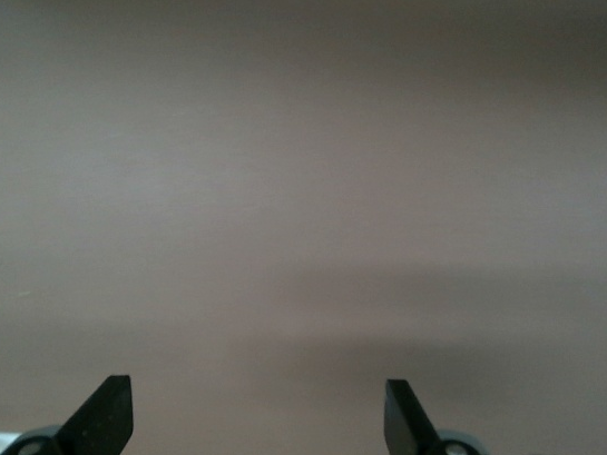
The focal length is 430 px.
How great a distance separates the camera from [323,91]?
1.166 feet

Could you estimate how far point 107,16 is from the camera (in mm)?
358

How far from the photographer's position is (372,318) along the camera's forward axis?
0.356m

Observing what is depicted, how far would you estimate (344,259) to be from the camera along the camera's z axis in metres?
0.356

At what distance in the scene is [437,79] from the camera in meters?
0.354

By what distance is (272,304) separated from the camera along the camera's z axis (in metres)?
0.357

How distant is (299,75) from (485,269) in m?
0.221

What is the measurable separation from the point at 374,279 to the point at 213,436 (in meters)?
0.190

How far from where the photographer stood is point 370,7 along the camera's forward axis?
35.4 centimetres

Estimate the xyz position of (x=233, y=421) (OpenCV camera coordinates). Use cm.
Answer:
(-5.9, 16.3, 35.8)

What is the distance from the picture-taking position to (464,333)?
355mm

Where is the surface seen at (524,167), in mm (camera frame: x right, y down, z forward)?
(179, -49, 353)

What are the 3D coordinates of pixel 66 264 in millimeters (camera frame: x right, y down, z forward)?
(-202, 31, 358)

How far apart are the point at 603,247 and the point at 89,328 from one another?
1.411 ft

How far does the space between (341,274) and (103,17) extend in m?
0.295

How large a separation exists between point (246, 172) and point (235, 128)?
0.038 m

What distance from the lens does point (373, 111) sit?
0.355 meters

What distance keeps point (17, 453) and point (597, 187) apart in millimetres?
406
